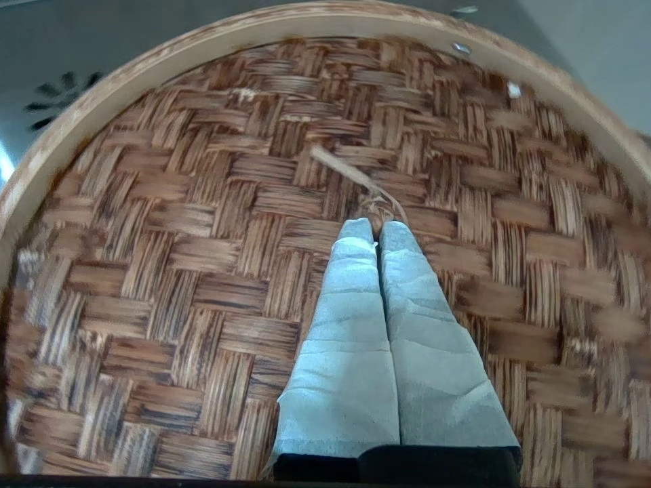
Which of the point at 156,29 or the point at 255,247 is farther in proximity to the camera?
the point at 156,29

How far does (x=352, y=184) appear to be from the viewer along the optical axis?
0.181m

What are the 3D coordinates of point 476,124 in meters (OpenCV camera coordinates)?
(0.067, -0.053, 0.193)

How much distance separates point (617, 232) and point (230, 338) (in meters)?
0.155

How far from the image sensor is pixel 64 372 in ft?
0.495

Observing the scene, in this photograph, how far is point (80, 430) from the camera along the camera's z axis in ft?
0.470

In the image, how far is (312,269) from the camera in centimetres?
16.7

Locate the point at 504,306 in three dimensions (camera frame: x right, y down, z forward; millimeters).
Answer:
(67, 23, 161)

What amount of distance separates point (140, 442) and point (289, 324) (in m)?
0.061

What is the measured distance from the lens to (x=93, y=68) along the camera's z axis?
1.290 ft

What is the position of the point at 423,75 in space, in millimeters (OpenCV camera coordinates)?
(46, -79, 204)

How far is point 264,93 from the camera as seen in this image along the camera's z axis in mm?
200

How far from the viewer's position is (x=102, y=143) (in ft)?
0.611

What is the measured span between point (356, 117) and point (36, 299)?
14.5 centimetres

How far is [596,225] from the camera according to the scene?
171 millimetres

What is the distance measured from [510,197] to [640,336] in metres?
0.069

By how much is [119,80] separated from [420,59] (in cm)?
13.7

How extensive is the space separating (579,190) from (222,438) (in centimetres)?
16.6

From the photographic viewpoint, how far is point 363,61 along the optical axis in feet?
0.680

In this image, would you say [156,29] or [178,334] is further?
[156,29]

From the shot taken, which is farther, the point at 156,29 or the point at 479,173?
the point at 156,29
